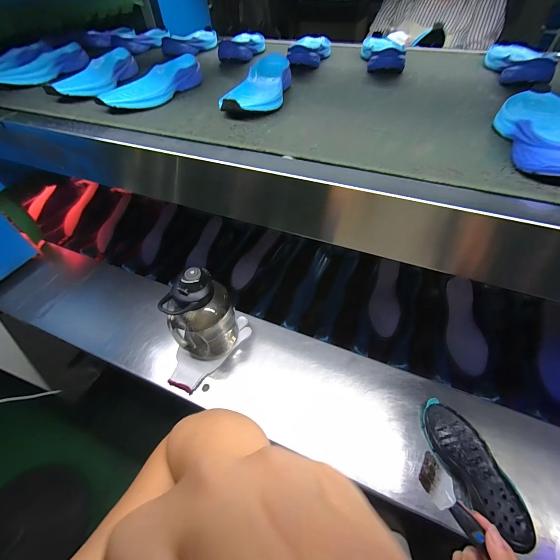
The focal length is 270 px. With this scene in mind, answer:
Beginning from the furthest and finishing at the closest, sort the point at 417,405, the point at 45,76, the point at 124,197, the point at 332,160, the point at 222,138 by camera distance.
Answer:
the point at 124,197 > the point at 45,76 > the point at 417,405 > the point at 222,138 > the point at 332,160

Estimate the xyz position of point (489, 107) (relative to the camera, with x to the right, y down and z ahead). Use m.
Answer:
(0.367, -0.302, 0.477)

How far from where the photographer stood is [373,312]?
2.321 ft

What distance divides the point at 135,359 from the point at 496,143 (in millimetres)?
777

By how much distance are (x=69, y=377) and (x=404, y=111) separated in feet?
3.943

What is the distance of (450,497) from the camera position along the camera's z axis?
325 mm

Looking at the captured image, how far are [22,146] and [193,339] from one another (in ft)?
1.630

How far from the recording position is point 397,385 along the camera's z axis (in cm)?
56.7

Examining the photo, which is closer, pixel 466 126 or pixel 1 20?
pixel 466 126

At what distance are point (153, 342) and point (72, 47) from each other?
2.522 feet

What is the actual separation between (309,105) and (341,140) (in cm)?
15.4

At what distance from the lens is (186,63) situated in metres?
0.591

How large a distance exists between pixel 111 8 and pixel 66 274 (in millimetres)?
862

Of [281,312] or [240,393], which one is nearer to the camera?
[240,393]

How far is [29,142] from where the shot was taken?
49.6 cm

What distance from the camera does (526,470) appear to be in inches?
18.55

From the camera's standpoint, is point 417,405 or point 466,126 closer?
point 466,126

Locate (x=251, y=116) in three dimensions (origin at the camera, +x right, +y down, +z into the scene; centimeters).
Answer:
(-5.1, -28.7, 47.5)

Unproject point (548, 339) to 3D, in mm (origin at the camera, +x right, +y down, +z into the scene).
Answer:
(616, 136, 624)

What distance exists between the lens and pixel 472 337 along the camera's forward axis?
0.636 meters

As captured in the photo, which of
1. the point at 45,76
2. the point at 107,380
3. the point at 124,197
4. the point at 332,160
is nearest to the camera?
the point at 332,160

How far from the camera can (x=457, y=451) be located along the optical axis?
1.579ft

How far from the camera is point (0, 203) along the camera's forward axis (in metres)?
0.684
